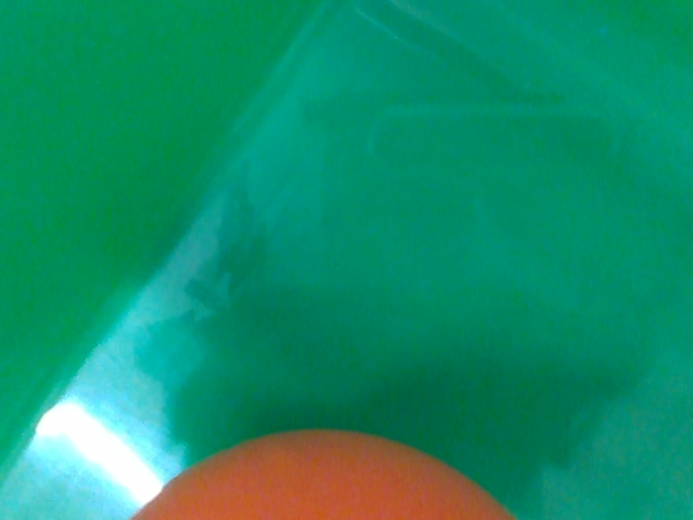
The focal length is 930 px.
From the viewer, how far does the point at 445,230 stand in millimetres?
175

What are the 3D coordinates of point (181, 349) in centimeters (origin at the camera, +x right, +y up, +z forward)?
(-3.2, -1.7, 18.1)

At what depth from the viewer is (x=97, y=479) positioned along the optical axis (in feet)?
0.606

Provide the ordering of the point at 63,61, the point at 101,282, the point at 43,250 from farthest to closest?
the point at 101,282 > the point at 43,250 > the point at 63,61

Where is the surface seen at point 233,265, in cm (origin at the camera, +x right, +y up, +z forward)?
(-2.2, -0.1, 17.8)

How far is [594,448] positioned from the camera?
0.587 ft

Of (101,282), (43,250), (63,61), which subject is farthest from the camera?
(101,282)

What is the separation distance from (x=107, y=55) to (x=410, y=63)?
0.068 meters

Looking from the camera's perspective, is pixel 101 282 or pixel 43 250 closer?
pixel 43 250

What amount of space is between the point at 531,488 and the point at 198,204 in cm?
8.3

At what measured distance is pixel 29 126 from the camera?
0.113 m

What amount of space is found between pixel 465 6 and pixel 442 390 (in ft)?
0.235

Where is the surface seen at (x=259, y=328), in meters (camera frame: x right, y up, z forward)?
(-0.017, -0.013, 0.179)

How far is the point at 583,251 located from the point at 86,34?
3.99 inches

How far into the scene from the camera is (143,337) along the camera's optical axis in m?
0.181

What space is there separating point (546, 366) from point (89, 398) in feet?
0.289

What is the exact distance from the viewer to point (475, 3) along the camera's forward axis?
0.169 m

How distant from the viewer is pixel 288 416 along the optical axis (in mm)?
181

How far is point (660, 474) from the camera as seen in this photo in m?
0.179

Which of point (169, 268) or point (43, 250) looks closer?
point (43, 250)

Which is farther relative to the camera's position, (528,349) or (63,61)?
(528,349)

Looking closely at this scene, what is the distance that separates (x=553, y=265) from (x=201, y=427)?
0.074 meters

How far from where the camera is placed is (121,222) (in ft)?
0.528
